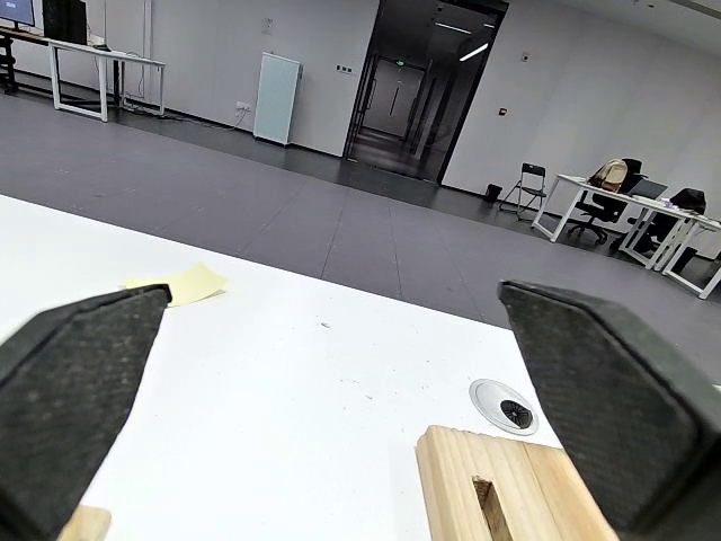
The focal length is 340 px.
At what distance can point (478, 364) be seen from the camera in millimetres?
372

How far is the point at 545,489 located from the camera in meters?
0.217

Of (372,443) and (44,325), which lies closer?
(44,325)

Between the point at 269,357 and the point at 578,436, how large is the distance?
0.860 ft

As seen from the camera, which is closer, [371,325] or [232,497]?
[232,497]

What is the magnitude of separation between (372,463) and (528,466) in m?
0.105

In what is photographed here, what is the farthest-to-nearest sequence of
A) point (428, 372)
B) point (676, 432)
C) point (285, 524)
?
point (428, 372)
point (285, 524)
point (676, 432)

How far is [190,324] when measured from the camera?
31.0 centimetres

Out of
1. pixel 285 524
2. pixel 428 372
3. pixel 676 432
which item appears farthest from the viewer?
pixel 428 372

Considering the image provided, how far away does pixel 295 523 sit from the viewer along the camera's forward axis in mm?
192

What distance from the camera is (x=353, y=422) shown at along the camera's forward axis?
261mm

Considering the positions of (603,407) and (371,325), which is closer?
(603,407)

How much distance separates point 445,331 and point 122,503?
0.334 metres

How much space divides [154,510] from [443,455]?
6.61 inches

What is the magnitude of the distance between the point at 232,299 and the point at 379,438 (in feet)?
0.676

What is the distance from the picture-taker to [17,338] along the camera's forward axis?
0.056 m

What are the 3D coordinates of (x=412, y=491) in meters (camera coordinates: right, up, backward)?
(0.038, -0.138, -0.225)

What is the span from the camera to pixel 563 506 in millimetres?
210

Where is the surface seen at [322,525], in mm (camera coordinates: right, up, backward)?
(-19, -139, -195)

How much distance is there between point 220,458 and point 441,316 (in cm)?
30.9

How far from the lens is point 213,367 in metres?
0.272

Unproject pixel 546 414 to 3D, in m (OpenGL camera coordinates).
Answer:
(0.044, -0.030, -0.078)

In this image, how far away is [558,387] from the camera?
7.3cm
